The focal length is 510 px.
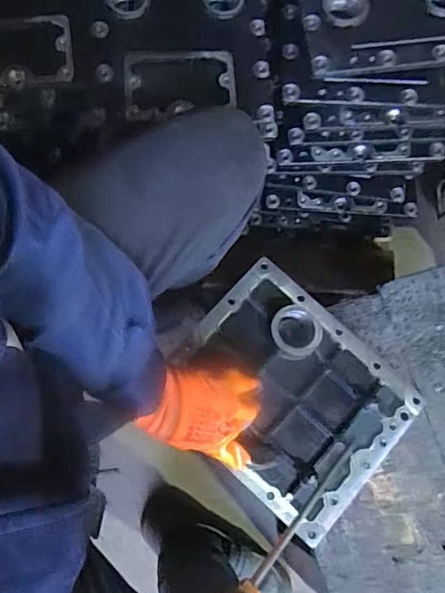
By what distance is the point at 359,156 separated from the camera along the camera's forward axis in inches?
27.41

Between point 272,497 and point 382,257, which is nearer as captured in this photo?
point 272,497

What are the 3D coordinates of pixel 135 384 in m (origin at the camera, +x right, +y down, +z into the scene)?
(-0.076, 0.076, 0.431)

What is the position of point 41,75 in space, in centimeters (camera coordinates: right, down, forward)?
(-20.5, -24.7, 56.2)

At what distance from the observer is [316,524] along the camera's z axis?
0.552 meters

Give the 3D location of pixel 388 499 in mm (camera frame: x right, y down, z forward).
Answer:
(180, 227, 589)

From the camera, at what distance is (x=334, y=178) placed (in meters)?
0.732

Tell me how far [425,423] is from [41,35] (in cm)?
62.5

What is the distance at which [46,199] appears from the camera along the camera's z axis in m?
0.293

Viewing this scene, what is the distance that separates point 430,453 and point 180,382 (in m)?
0.312

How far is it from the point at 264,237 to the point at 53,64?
39.5cm

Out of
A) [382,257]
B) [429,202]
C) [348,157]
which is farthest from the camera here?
[429,202]

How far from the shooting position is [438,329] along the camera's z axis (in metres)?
0.645

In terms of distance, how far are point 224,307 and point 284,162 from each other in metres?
0.220

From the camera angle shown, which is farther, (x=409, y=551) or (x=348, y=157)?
(x=348, y=157)

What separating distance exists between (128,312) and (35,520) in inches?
9.02

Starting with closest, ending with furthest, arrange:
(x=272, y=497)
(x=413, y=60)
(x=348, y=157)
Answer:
(x=272, y=497) < (x=413, y=60) < (x=348, y=157)

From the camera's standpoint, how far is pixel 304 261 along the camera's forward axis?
2.770 feet

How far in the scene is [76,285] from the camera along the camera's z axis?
32.8 centimetres

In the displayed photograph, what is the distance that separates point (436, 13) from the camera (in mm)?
627

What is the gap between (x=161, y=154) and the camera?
0.423 metres

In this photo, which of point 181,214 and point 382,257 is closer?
point 181,214

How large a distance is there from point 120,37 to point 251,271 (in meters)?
0.317
